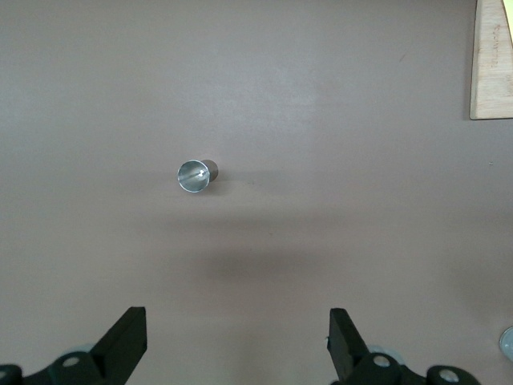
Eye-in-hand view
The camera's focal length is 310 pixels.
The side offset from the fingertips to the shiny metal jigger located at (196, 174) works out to 85 millimeters to the left.
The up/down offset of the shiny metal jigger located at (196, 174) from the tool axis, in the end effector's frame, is 67 millimeters up.
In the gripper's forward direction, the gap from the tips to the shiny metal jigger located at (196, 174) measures 313 millimeters.
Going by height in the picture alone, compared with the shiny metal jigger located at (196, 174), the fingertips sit lower.
